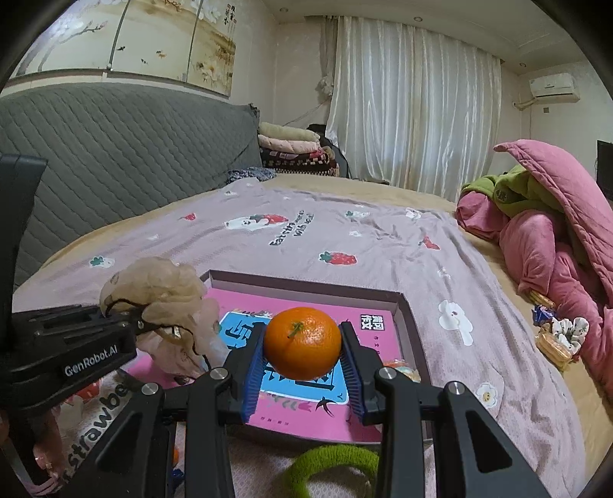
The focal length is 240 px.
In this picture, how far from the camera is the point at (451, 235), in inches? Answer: 23.9
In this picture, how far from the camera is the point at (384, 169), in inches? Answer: 96.1
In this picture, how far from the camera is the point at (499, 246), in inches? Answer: 24.9
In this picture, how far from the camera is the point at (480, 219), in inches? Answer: 27.4
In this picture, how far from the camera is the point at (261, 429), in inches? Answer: 5.4
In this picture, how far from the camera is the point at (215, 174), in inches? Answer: 46.4
